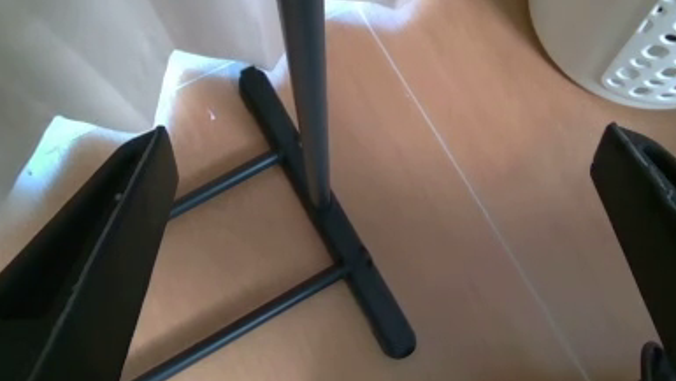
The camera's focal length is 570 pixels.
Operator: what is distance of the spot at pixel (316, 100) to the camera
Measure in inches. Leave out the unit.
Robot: 15.0
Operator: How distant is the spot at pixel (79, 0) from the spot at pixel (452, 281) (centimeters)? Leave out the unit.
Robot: 51.3
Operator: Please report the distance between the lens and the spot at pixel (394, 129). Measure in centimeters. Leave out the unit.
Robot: 77.0
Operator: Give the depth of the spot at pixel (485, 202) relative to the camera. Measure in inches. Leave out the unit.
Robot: 29.2
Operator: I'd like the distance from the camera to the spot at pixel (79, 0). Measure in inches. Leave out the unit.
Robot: 19.9
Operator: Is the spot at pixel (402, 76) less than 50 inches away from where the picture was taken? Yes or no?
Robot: Yes.
